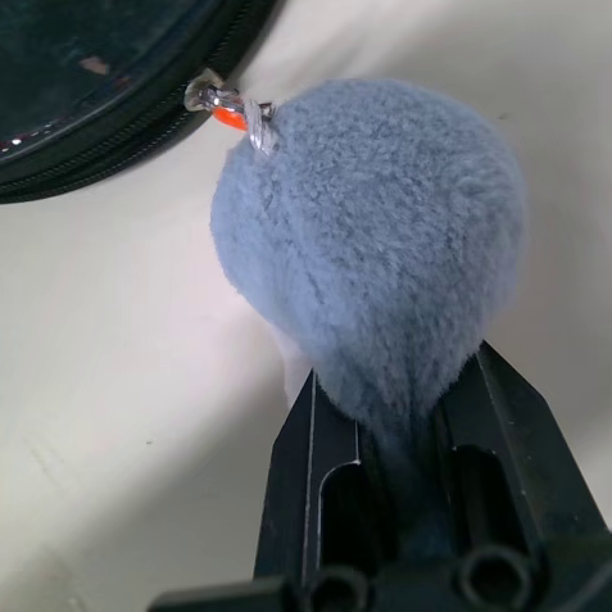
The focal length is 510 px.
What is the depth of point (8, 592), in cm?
14.0
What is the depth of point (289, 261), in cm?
6.9
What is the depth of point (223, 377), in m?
0.135
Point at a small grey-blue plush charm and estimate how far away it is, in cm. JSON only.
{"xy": [370, 236], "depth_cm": 6.6}
